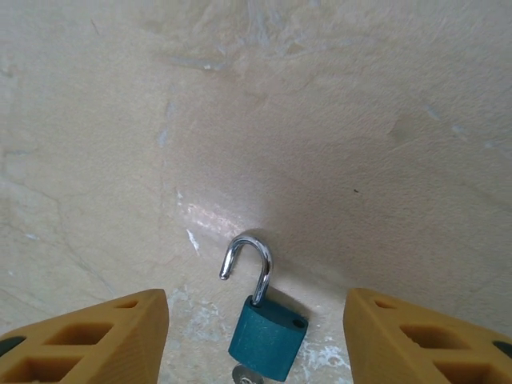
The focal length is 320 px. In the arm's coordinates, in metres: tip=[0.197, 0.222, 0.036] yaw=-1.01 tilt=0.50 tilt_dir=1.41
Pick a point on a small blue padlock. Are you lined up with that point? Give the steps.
Small blue padlock: at (269, 334)
Spot straight below the gripper: (283, 271)
Error right in the picture ≈ -0.002 m
Error up in the picture ≈ -0.020 m
Picture right, in the arm's axes = (cos(yaw), sin(yaw)) = (cos(-1.01), sin(-1.01)) = (0.532, -0.847)
Picture up, in the arm's axes = (-sin(yaw), cos(yaw)) = (0.847, 0.532)
Move = error right × picture right + error up × picture up = -0.002 × (0.532, -0.847) + (-0.020) × (0.847, 0.532) = (-0.018, -0.009) m
New position = tip + move = (0.197, 0.222) + (-0.018, -0.009) = (0.179, 0.213) m
Length of the move = √((-0.018)² + (-0.009)²) = 0.02012 m
Lined up (within 0.02 m)? 0.02012 ≥ 0.02, so no
